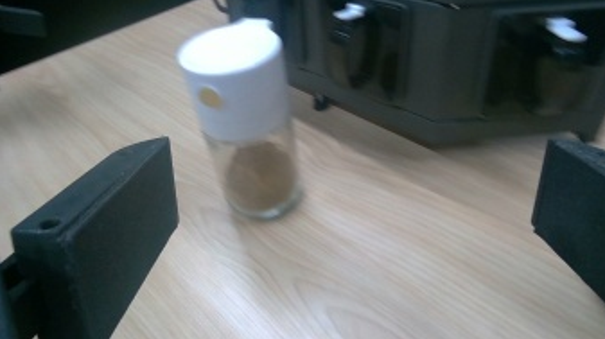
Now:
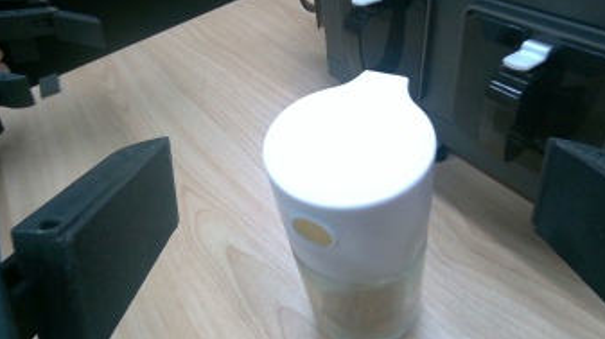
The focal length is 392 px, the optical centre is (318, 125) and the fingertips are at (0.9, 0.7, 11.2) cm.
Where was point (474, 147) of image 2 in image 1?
[337, 88]
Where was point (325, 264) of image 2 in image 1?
[220, 127]
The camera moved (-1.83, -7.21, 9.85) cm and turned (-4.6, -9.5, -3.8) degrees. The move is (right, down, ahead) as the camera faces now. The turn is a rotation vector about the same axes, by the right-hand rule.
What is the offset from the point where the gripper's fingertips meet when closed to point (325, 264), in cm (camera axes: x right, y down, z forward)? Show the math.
Match in image 1: (220, 127)
Lens distortion: small
Without the rotation = (220, 127) rotated by (4.6, 9.5, 3.8) degrees = (288, 92)
Shift in y = 92 - 264 = -172 px
Pixels from centre = 92 - 125 = -33 px
Depth = (focal length × move down - pixels from centre × move ahead) / shift = (392 × (-7.21) - (-33) × 9.85) / (-172) = (-2826.32 - (-325.05)) / (-172) = -2501.27 / (-172) = 14.5 cm
Right of the camera = (x - centre x) × depth / focal length = (325 - 318) × 14.5 / 392 = 0.3 cm
Down from the camera = (y - centre y) × depth / focal length = (264 - 125) × 14.5 / 392 = 5.1 cm
From the fingertips = (right, down, depth) - fingertips = (0.3, 5.1, 14.5) - (0.9, 0.7, 11.2) = (-0.6, 4.4, 3.3) cm
Between the fingers? no
